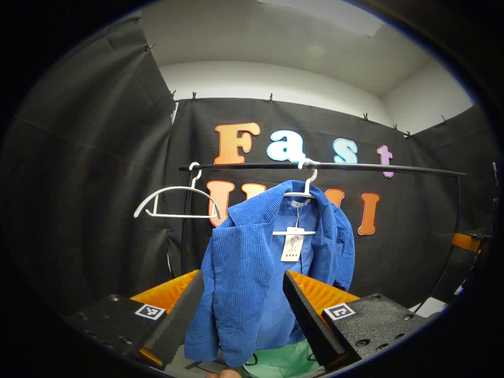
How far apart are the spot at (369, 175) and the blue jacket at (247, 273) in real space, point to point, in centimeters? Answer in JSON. {"value_cm": 115.2}
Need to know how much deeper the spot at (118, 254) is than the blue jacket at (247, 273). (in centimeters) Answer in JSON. {"value_cm": 24.7}
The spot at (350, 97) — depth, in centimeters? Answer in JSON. {"value_cm": 181.9}
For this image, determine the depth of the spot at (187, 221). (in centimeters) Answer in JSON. {"value_cm": 49.0}
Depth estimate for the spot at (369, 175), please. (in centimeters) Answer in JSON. {"value_cm": 98.6}
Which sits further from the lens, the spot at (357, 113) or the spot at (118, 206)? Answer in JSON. {"value": "spot at (357, 113)"}
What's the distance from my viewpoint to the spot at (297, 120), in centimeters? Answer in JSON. {"value_cm": 107.1}
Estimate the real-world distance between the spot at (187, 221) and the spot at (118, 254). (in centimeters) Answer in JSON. {"value_cm": 42.8}
